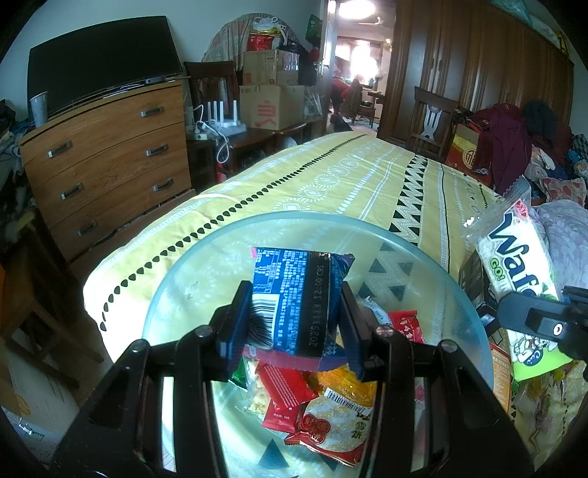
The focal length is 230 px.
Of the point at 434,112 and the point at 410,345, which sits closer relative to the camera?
the point at 410,345

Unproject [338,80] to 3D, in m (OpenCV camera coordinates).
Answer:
(0.881, -2.798, 3.370)

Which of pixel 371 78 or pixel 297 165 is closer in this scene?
pixel 297 165

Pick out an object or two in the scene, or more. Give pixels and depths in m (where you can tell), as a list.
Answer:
- blue foil snack packet [300,294]: 0.098 m
- round translucent glass bowl [420,256]
- yellow patterned bedspread [349,184]: 0.626 m

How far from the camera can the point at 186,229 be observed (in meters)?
0.402

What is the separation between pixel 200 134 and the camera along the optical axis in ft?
3.431

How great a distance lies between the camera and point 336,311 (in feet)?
0.320

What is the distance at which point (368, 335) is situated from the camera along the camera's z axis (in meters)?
0.072

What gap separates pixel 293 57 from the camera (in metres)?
1.303

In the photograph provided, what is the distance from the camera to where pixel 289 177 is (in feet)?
1.991

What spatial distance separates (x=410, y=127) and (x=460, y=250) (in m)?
1.636

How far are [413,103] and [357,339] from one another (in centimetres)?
212.2

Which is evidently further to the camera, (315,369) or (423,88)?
(423,88)

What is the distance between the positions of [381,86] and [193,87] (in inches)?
140.86

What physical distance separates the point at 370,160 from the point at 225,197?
59.2cm

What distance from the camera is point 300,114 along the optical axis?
1.594 m

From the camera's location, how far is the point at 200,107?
1.115 metres

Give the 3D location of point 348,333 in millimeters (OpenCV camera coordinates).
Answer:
(23, 39, 81)
